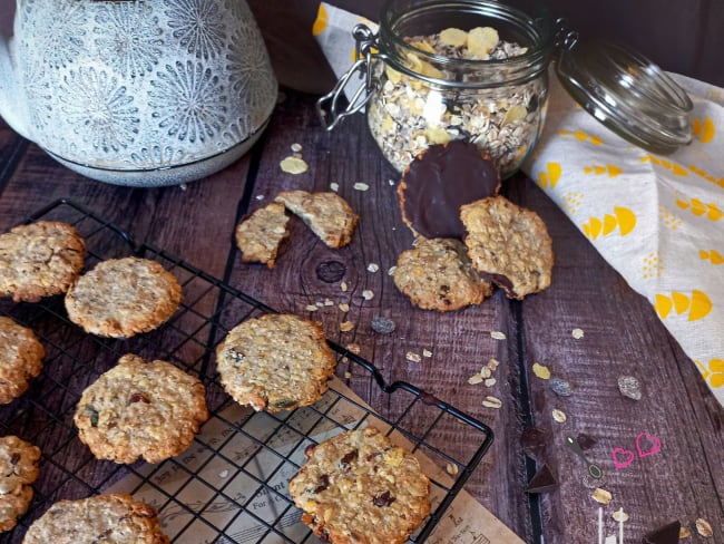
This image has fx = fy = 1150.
Side to side, the width of the oatmeal cookie near (140, 411) is about 7 centimeters.
A ruler laid along the jar metal clasp near (359, 69) would read about 7 centimeters.
The stack of cookies near (467, 232) is roughly 10 centimeters across.
